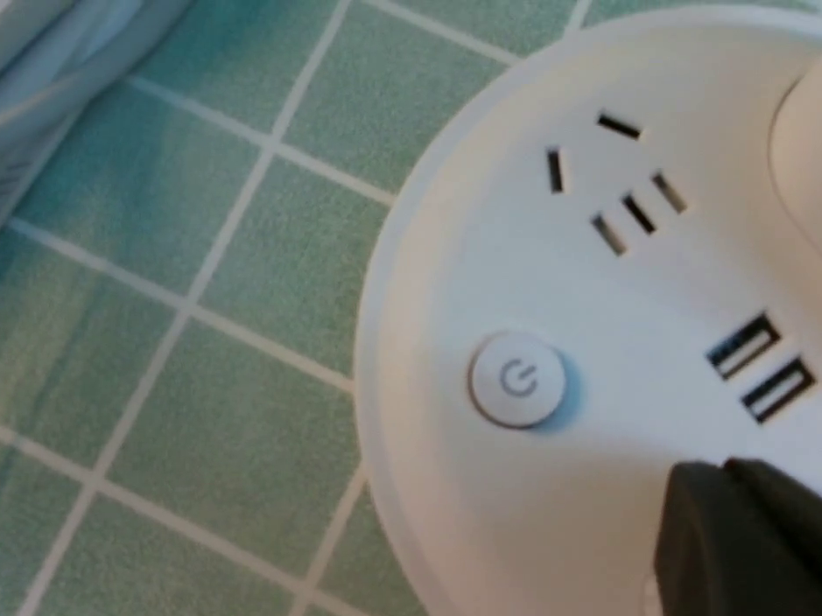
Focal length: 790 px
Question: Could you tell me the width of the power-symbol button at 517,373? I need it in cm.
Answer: Best guess: 1.5 cm.

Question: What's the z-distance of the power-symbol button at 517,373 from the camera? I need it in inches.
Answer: About 4.9 in.

